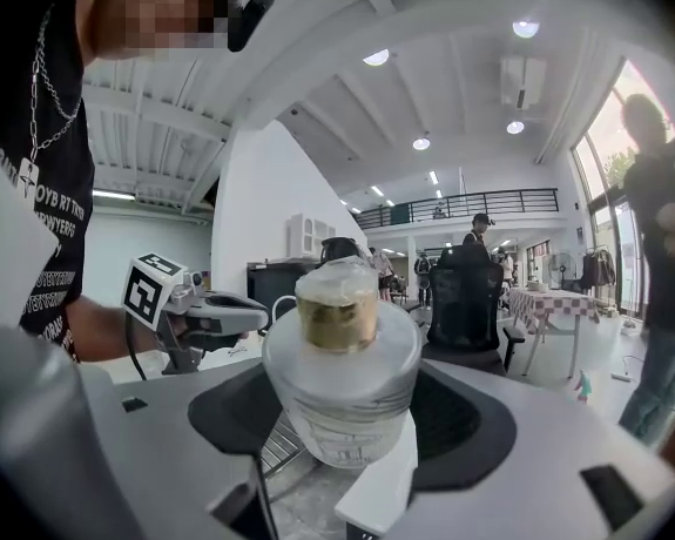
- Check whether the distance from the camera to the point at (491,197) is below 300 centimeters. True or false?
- false
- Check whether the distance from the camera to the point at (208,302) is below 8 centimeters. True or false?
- false
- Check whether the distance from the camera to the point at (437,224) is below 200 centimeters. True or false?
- false
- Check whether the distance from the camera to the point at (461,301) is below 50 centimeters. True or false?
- false
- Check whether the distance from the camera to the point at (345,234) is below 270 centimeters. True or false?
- false
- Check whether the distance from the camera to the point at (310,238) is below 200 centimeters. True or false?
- false
